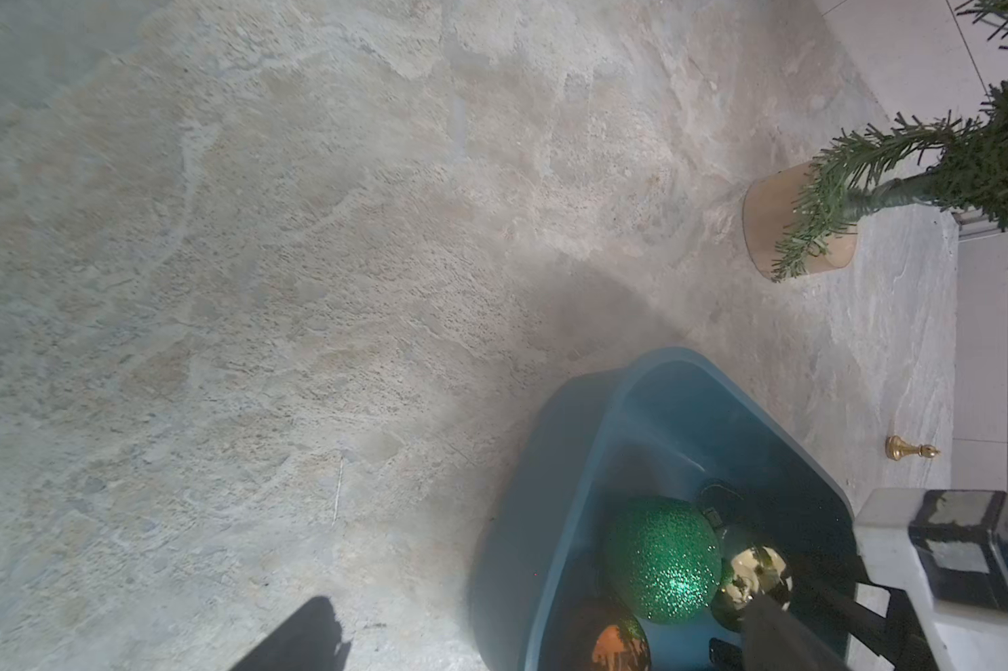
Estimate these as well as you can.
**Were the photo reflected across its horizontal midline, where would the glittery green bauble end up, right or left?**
right

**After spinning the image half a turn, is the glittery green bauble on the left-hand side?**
yes

